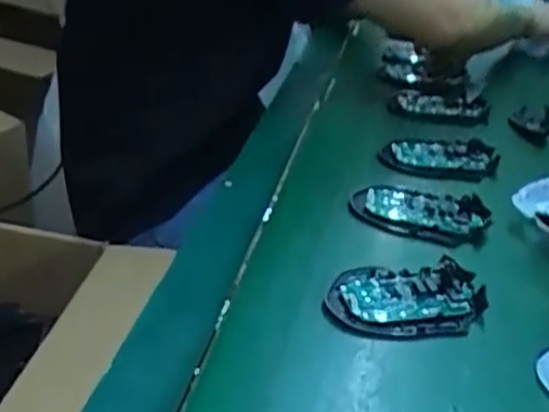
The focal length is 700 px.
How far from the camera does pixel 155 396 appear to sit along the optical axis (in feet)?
1.33

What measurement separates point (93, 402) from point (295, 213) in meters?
0.26

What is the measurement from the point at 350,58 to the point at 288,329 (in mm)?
522

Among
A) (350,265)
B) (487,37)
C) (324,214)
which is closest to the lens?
(350,265)

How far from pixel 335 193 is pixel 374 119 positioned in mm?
148

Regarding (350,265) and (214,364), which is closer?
(214,364)

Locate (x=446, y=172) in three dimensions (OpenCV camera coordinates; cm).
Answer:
(16.4, -3.2, 67.5)

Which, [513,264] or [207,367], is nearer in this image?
[207,367]

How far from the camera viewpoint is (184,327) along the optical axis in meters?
0.46

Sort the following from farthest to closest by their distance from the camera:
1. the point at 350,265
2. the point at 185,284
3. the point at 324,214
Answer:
the point at 324,214
the point at 350,265
the point at 185,284

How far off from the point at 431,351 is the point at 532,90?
513 mm

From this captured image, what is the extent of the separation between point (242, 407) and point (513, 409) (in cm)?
17.2

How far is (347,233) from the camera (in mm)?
580

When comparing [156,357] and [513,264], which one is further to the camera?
[513,264]

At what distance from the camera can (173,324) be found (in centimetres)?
45.9

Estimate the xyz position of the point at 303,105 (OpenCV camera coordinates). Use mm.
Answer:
(31, -108, 756)

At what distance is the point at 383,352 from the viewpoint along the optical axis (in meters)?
0.47

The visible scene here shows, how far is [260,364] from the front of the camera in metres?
0.44

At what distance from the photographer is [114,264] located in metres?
0.69

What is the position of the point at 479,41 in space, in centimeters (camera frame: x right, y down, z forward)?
(23.8, -19.1, 82.6)

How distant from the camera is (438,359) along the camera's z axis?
468mm

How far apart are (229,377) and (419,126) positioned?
395 millimetres

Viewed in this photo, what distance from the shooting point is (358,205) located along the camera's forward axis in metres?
0.61
